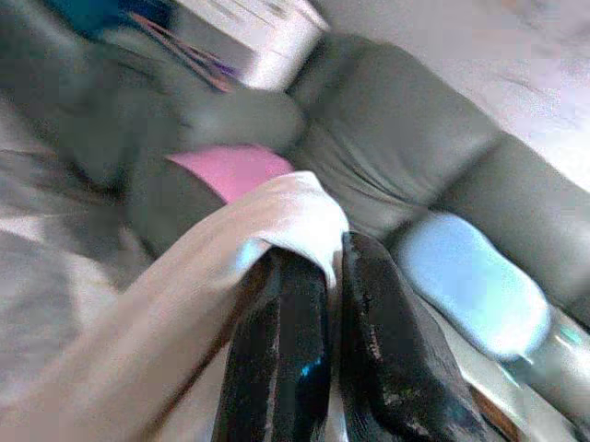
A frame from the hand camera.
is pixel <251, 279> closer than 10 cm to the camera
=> yes
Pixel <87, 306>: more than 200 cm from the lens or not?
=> no
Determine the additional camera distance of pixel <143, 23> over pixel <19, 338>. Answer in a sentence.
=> Subtracting the depth of pixel <19, 338> from that of pixel <143, 23> gives 13.0 cm.
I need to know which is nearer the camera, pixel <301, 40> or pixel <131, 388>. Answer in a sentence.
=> In the comparison between pixel <301, 40> and pixel <131, 388>, the closer to the camera is pixel <131, 388>.
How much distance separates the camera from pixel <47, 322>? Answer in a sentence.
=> From where the picture was taken, pixel <47, 322> is about 85.8 cm away.
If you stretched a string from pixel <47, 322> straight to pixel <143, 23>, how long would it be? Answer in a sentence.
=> Pixel <47, 322> and pixel <143, 23> are 77.5 cm apart.
